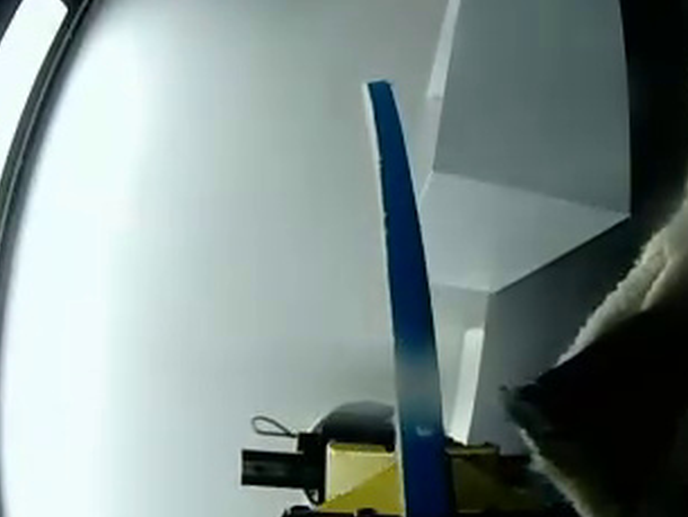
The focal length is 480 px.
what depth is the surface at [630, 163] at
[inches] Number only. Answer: 11
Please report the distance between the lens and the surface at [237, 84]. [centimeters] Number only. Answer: 171
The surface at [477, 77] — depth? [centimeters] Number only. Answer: 30
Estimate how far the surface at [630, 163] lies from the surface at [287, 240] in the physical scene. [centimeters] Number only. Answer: 138
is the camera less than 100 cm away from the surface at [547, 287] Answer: Yes
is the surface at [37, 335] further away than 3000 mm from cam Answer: No
